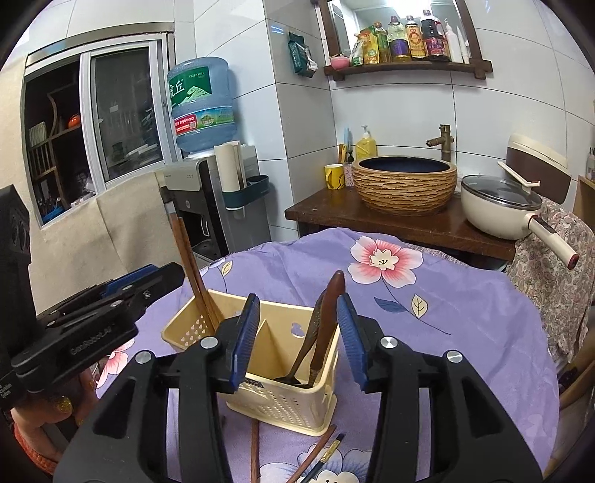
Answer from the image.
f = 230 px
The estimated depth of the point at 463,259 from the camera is 53 centimeters.
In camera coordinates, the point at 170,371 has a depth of 6 centimeters.
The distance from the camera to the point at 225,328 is 9 centimeters.
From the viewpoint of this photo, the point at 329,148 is 103 centimeters away.
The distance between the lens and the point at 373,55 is 68 centimeters.
